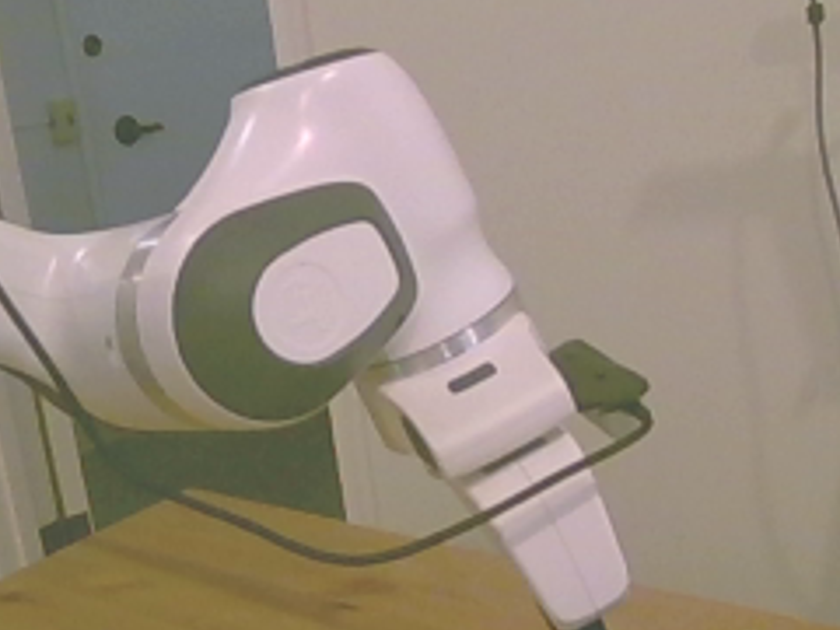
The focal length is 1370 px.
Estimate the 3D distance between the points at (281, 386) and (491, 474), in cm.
9.9
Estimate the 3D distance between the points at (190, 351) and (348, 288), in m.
0.067
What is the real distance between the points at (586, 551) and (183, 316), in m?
0.190
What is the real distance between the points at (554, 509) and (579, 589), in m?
0.036
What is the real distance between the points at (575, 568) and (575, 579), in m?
0.004
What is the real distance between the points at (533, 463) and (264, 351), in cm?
12.4
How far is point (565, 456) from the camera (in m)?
0.565
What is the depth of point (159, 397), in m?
0.558
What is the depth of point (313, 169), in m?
0.560
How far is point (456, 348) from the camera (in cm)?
59.5
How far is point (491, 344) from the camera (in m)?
0.600
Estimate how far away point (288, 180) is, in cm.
55.4
